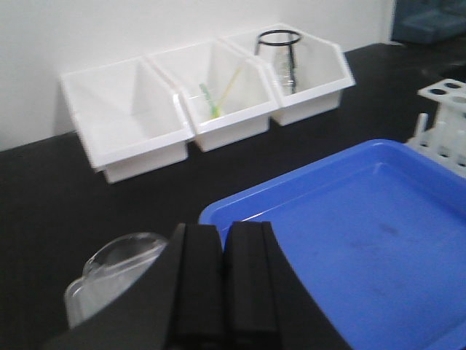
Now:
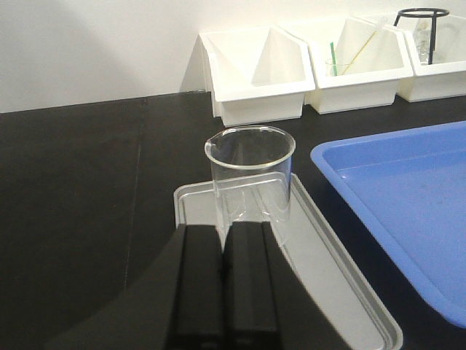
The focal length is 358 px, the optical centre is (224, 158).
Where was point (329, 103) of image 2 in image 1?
[211, 142]
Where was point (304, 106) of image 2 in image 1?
[189, 144]
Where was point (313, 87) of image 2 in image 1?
[191, 135]
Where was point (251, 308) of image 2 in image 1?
on the gripper
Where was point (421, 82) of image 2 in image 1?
[288, 109]
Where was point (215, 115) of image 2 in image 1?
[96, 170]
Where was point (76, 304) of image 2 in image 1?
out of view
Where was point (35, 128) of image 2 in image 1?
out of view
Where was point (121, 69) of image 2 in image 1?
out of view
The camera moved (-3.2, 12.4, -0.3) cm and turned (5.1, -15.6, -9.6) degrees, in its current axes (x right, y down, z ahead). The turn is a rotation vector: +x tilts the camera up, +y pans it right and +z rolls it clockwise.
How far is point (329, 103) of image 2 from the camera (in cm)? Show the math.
In image 1: (211, 142)
Lens distortion: small
With the camera's turn undone = (211, 142) rotated by (-5.1, 15.6, 9.6) degrees = (310, 180)
Disparity in y = 180 - 103 = 77 px
Pixels from centre = 180 - 158 = 22 px
Depth = (focal length * move down - pixels from centre * move ahead) / disparity = (358 * 12.4 - 22 * (-0.3)) / 77 = (4439.2 - (-6.6)) / 77 = 4445.8 / 77 = 57.7 cm
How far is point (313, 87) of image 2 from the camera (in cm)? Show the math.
In image 1: (191, 135)
Lens distortion: small
With the camera's turn undone = (191, 135) rotated by (-5.1, 15.6, 9.6) degrees = (291, 170)
Disparity in y = 170 - 87 = 83 px
Pixels from centre = 170 - 158 = 12 px
Depth = (focal length * move down - pixels from centre * move ahead) / disparity = (358 * 12.4 - 12 * (-0.3)) / 83 = (4439.2 - (-3.6)) / 83 = 4442.8 / 83 = 53.5 cm
